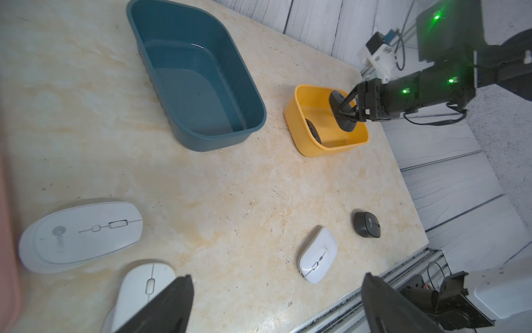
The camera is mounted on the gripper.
**Scanning the camera image from right to left, does the white mouse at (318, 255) show up earlier than the gripper?**
Yes.

**If the gripper moves right in the camera's view, relative to the white mouse is it heading toward it or away from it?**
Toward it.

